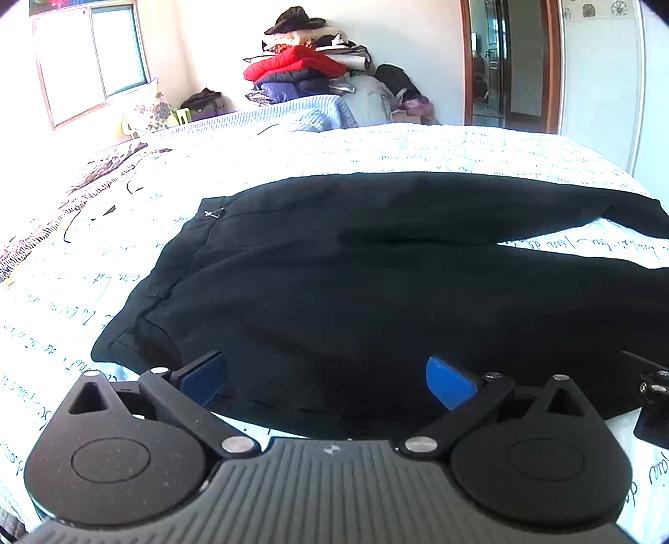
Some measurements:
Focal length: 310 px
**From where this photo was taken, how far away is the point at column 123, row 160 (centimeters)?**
That's 108.0 centimeters.

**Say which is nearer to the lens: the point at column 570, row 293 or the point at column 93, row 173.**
The point at column 570, row 293 is nearer the lens.

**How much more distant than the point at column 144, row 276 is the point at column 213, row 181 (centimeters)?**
About 22.3 centimeters.

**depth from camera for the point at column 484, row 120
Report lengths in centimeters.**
Depth: 315.9 centimeters.

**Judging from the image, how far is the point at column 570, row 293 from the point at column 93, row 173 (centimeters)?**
My estimate is 153.4 centimeters.

